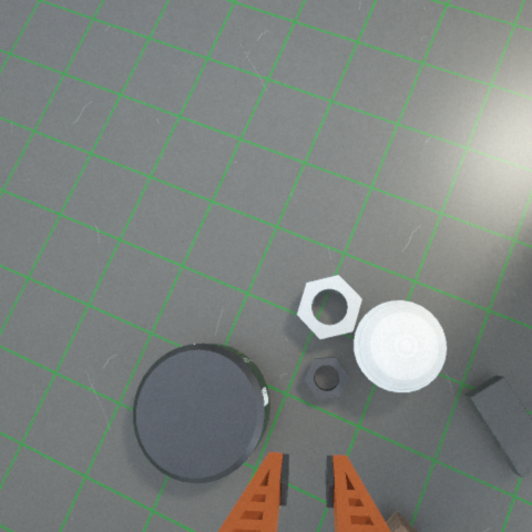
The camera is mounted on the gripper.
the can left/right of gripper - left
gripper translation to the nut at (329, 288) - 1 inch to the right, 1 inch up and 6 inches forward
nearest to gripper (the nut at (319, 390) | the ball) - the ball
Vertical direction from the gripper's centerline to point (478, 267) in wrist view - up
point (478, 267) side relative to gripper (left/right) - right
